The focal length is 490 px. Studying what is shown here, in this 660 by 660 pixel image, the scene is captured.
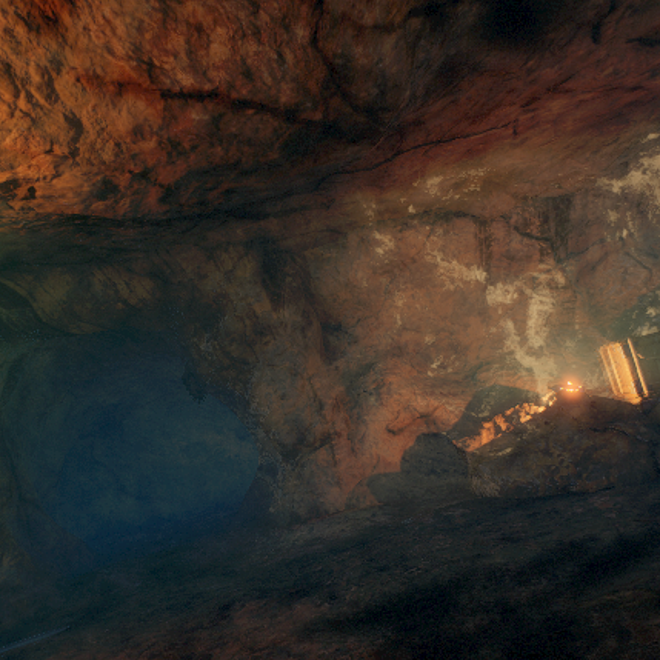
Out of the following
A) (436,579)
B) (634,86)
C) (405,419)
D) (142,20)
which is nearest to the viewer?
(142,20)

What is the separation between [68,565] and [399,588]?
8513 mm

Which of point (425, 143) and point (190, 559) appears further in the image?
point (190, 559)

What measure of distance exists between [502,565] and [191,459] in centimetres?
1410

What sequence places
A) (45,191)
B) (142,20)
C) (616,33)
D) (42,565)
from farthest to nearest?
(42,565) → (616,33) → (45,191) → (142,20)

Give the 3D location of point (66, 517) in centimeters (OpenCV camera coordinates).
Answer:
(-825, 591, 1461)

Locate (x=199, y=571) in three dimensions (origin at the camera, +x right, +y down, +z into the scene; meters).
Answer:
(-2.17, 4.01, 7.67)

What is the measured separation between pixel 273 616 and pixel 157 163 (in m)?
4.72

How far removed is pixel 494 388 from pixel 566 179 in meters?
4.24

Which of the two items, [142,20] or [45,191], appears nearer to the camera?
[142,20]

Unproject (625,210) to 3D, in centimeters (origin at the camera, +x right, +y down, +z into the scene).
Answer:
(582, -230, 1023)

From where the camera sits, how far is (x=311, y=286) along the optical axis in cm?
1016

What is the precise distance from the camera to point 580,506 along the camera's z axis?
593cm

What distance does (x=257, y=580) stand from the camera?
6284 millimetres

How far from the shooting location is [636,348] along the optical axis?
307 inches

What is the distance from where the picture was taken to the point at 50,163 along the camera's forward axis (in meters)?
4.71

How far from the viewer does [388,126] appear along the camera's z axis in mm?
5209

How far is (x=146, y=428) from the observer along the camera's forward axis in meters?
16.3

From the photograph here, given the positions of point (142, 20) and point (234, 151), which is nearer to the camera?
point (142, 20)

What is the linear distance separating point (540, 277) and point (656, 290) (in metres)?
2.16

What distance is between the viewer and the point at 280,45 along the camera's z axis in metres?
4.17

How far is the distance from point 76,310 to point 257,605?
580 centimetres

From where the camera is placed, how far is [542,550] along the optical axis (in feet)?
15.6
